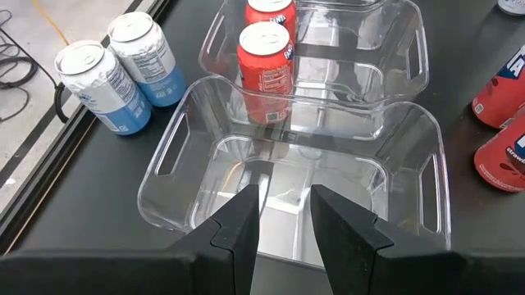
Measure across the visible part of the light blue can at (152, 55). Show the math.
Physical span ≈ 6.0 cm
Edge pixels: (128, 72), (168, 45)
Span in pixels = √((168 - 128)² + (72 - 45)²) = 48 px
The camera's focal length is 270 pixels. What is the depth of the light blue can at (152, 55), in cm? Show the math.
Depth = focal length · physical span / span in pixels = 270 · 6.0 / 48 = 33.8 cm
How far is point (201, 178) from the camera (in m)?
0.344
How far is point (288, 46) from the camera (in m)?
0.286
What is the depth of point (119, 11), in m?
1.948
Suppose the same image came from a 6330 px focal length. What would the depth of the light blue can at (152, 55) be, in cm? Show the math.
Depth = focal length · physical span / span in pixels = 6330 · 6.0 / 48 = 791.2 cm
